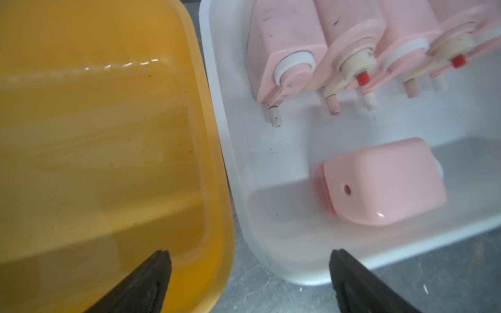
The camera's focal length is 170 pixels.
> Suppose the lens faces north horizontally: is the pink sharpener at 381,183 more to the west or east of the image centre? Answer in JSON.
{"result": "east"}
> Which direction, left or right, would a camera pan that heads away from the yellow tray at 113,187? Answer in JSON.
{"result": "right"}
